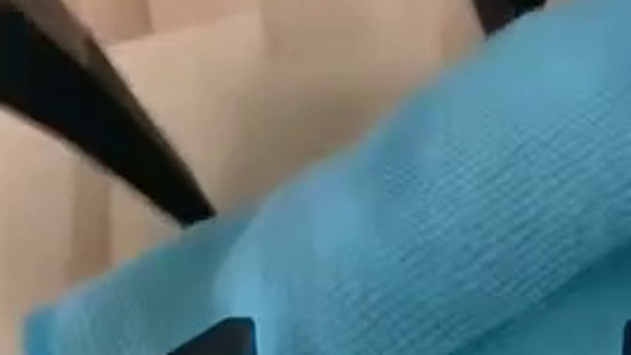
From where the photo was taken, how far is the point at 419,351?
5.42 inches

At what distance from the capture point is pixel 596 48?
0.143 metres

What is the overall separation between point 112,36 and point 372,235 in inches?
4.43

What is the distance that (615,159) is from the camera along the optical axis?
13.5cm

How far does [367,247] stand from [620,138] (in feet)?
0.164

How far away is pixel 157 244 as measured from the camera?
0.180 m

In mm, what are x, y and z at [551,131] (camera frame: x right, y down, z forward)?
(43, -8, 136)

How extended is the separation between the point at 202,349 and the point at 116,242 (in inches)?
3.72

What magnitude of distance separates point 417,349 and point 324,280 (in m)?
0.021

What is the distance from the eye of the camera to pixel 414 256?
0.135 m

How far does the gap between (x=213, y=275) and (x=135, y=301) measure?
0.018 meters

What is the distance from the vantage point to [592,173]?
0.440 feet

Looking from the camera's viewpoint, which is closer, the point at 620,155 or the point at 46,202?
the point at 620,155

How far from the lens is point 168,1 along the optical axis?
217mm

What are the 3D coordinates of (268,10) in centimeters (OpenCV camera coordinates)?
(-1.2, -4.4, 20.8)

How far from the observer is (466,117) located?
0.462 ft

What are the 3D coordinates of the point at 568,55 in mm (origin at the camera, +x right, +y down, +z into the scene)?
(48, -23, 143)

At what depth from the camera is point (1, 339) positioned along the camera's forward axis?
175 millimetres

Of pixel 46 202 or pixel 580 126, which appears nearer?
pixel 580 126

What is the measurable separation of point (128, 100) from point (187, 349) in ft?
0.253
